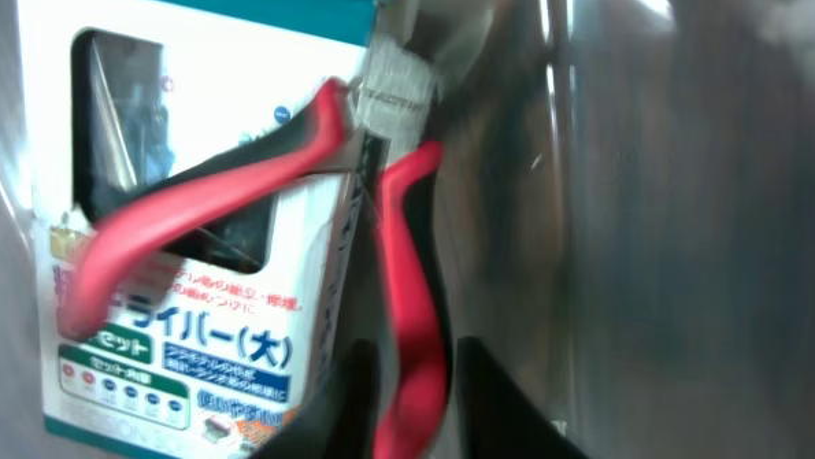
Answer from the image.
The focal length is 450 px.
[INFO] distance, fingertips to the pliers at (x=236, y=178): 2.2 inches
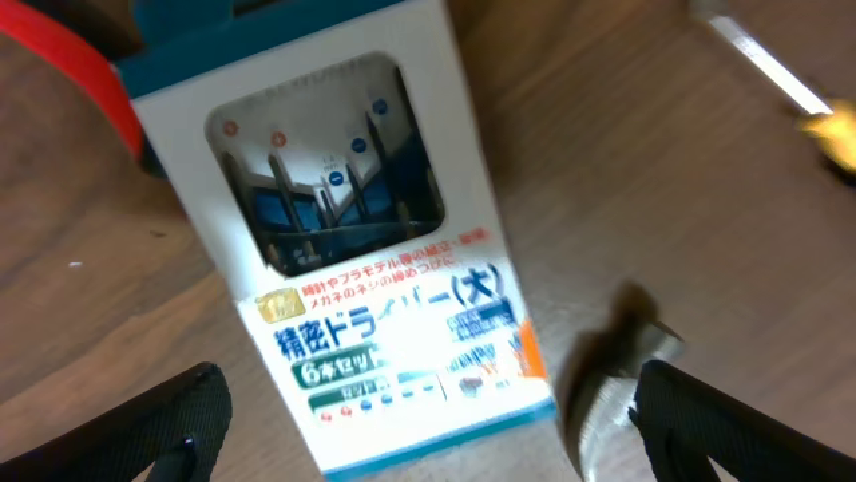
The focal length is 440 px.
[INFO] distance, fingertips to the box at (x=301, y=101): 3.2 inches
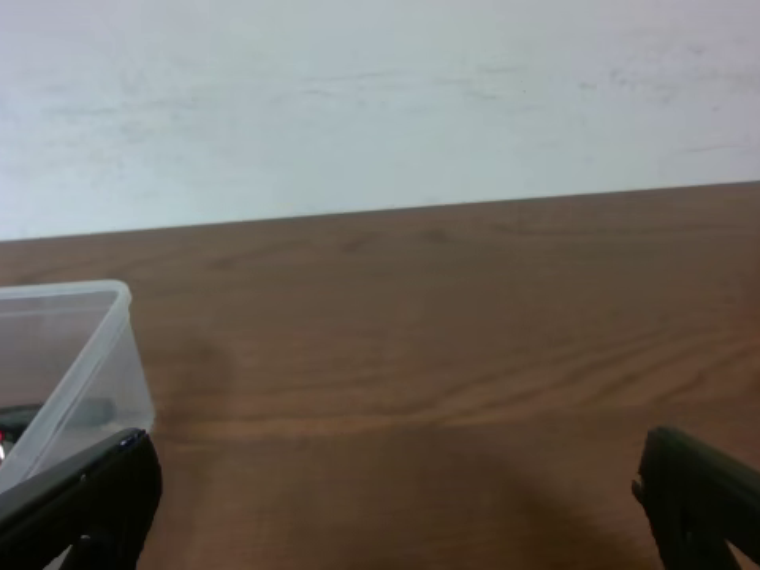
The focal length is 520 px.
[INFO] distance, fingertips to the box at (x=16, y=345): 12.8 inches
